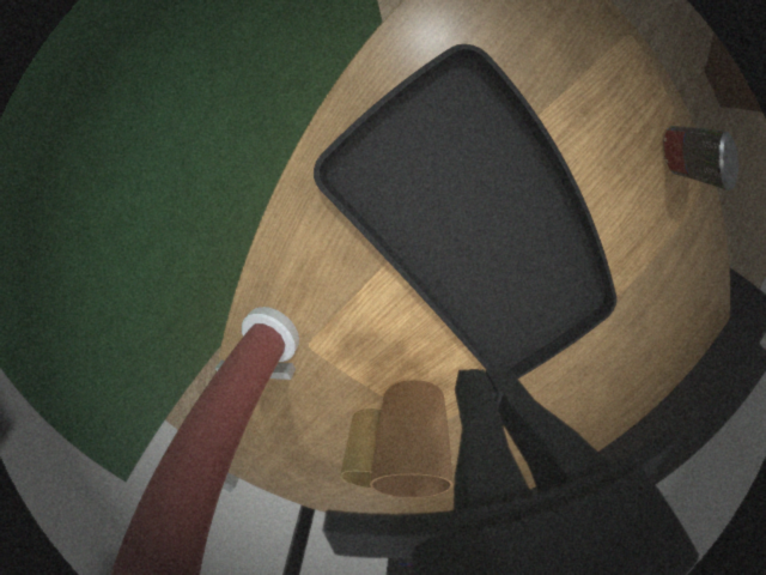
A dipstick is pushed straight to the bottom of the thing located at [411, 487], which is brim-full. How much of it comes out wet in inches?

6.1

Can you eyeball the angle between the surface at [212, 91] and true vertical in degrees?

0

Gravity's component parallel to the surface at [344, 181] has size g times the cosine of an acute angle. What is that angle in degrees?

90

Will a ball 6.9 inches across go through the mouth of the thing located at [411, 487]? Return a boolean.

False

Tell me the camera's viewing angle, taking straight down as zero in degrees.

28

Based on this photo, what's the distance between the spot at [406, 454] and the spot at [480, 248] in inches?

10.1

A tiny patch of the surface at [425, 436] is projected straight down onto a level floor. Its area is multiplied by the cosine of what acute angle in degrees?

89

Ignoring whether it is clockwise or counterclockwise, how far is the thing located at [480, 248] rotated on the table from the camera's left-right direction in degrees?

48

